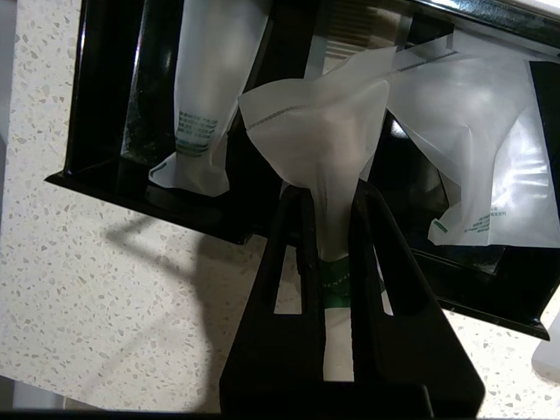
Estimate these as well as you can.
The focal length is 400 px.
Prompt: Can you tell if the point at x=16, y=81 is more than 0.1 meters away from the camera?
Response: yes

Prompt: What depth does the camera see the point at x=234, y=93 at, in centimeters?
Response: 17.0 centimeters

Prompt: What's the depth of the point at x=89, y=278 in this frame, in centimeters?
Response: 24.4 centimeters

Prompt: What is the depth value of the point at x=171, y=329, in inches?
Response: 9.7 inches

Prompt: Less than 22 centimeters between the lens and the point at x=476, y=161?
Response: yes

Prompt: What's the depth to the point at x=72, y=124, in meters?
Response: 0.159 meters

